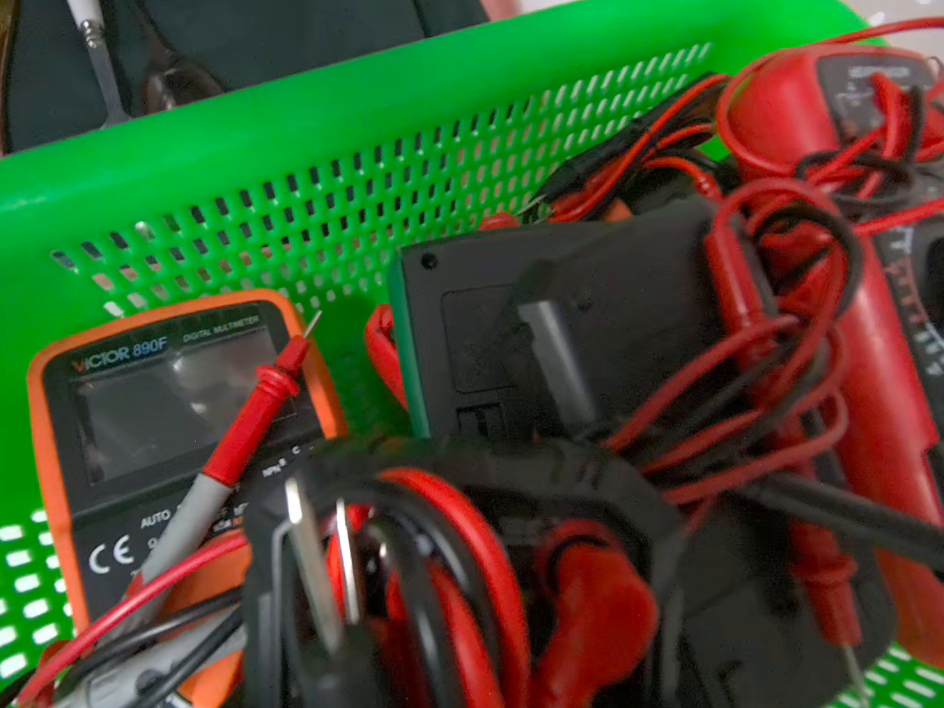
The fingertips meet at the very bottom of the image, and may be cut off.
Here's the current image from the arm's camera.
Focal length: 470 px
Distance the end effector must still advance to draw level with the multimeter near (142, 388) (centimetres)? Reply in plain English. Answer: The gripper's remaining advance to be level with the multimeter near (142, 388) is 6.2 centimeters.
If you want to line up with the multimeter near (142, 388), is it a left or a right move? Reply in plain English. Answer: For alignment with the multimeter near (142, 388), the direction of travel is left.
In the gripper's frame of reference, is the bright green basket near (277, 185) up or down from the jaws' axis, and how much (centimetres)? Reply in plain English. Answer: From the hand camera's perspective, the bright green basket near (277, 185) is offset from the gripper centerline by 8.0 centimeters up.
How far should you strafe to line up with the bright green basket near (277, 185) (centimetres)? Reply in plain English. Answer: Laterally, the bright green basket near (277, 185) lies away from the gripper tips by 5.5 centimeters to the left.
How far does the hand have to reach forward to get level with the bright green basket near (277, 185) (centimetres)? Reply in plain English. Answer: The remaining forward travel before the fingers are even with the bright green basket near (277, 185) is 9.3 centimeters.
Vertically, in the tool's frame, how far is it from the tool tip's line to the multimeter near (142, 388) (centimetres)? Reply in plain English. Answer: According to the wrist camera, the multimeter near (142, 388) sits relative to the claw's center line at 3.0 centimeters up.
